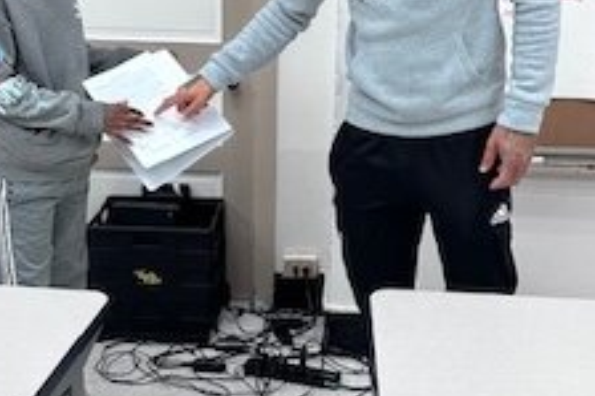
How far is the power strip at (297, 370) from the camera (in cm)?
262.3
